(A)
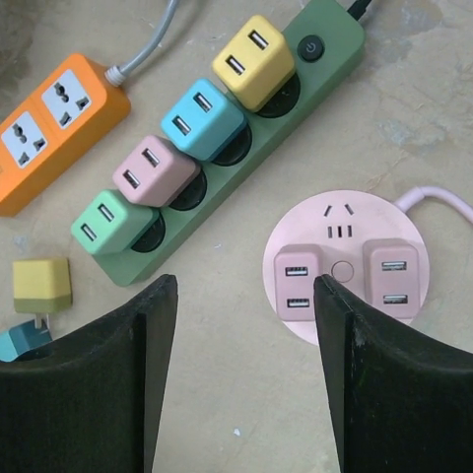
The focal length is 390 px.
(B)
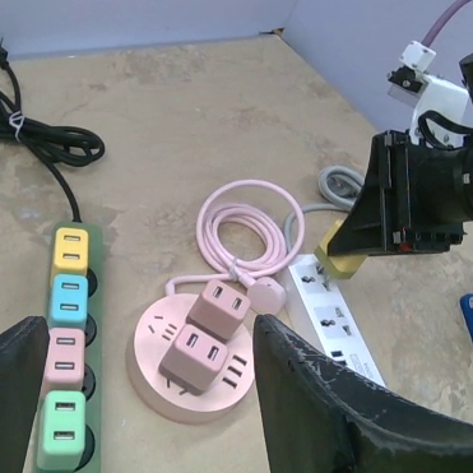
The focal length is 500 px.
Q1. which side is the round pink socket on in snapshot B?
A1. Left.

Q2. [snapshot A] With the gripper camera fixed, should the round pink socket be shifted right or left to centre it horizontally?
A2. Left.

